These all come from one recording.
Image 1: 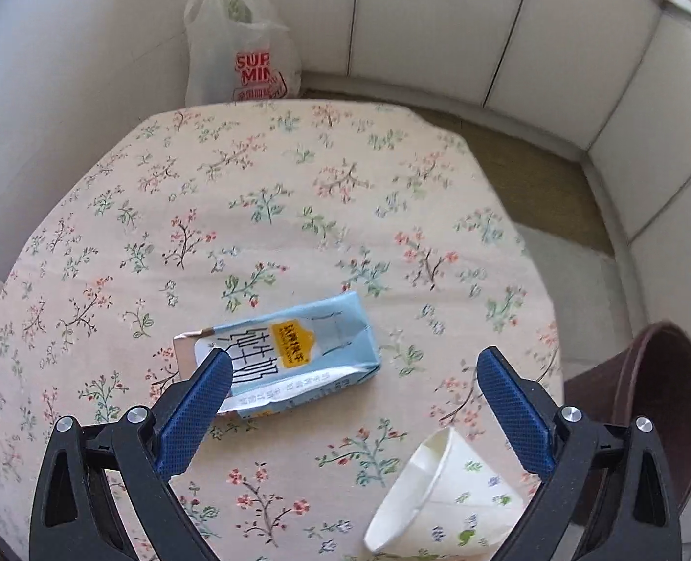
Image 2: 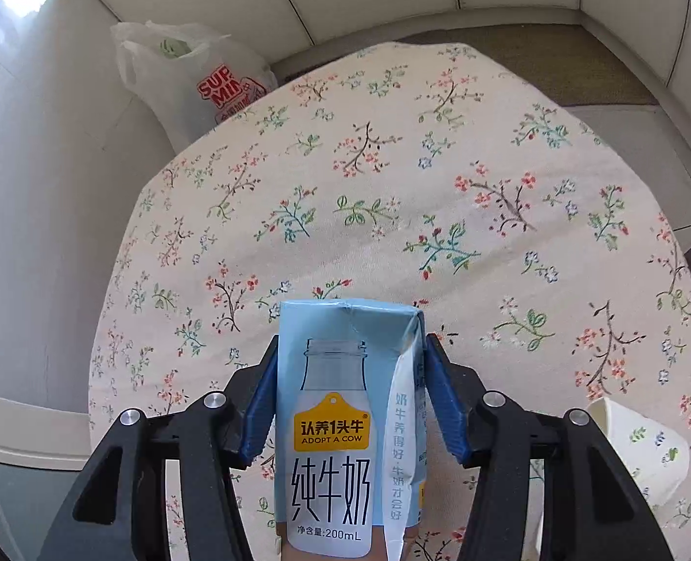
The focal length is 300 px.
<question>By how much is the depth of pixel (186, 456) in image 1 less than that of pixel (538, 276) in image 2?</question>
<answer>7.7 centimetres</answer>
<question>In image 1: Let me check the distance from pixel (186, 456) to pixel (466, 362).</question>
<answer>approximately 19.0 centimetres</answer>
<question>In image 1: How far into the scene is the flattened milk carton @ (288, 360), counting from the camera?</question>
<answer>approximately 17.4 centimetres</answer>
